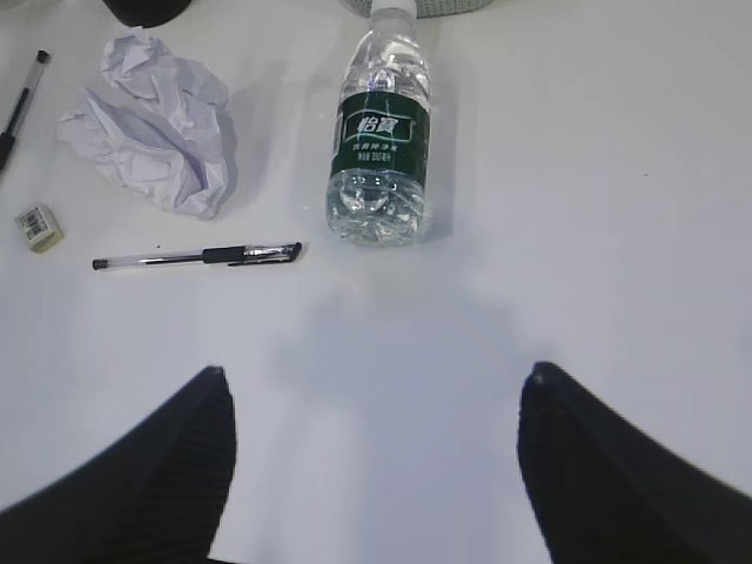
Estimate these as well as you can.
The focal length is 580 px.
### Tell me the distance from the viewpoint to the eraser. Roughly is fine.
Approx. 42 centimetres

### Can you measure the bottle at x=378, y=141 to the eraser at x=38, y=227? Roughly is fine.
Approx. 27 centimetres

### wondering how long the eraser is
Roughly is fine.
Approx. 4 centimetres

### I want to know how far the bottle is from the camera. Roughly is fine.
Approx. 34 centimetres

